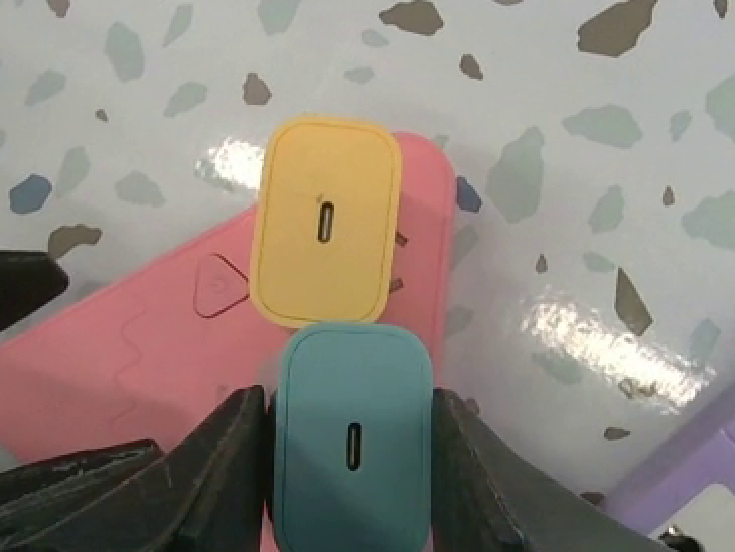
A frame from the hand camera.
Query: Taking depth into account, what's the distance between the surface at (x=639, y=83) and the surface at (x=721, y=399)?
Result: Around 89 mm.
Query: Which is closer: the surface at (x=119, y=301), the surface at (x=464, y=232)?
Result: The surface at (x=119, y=301).
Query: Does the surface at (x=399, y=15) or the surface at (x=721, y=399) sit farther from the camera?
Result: The surface at (x=399, y=15).
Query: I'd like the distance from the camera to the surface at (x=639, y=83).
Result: Around 222 mm.
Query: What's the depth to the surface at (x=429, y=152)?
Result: Around 200 mm.
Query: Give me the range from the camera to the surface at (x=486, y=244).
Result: Around 224 mm.
